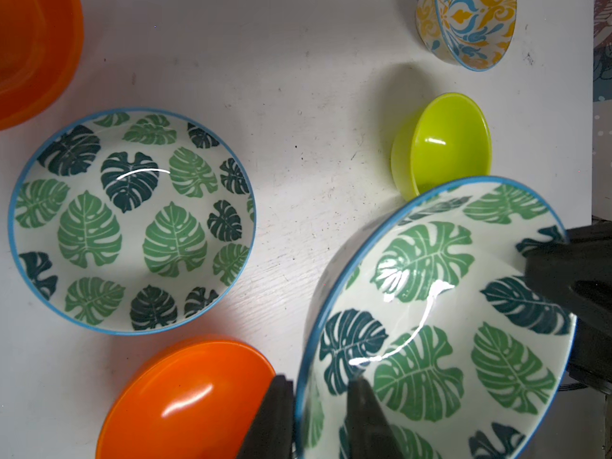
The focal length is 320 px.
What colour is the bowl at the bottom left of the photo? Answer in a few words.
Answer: Bright orange
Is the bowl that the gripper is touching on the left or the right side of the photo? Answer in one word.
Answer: Right
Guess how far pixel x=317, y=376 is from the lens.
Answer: Relative to the camera, pixel x=317, y=376 sits at a depth of 123 millimeters.
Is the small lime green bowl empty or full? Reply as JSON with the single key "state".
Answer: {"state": "empty"}
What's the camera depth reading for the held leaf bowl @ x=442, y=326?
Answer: The estimated depth of the held leaf bowl @ x=442, y=326 from the camera is 155 millimeters.
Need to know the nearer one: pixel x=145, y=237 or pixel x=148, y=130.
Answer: Between pixel x=145, y=237 and pixel x=148, y=130, the one more in the foreground is pixel x=148, y=130.
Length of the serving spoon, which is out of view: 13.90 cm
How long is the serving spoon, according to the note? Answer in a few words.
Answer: 13.90 cm
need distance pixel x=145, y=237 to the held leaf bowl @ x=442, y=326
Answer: The straight-line distance between pixel x=145, y=237 and the held leaf bowl @ x=442, y=326 is 193 millimeters.
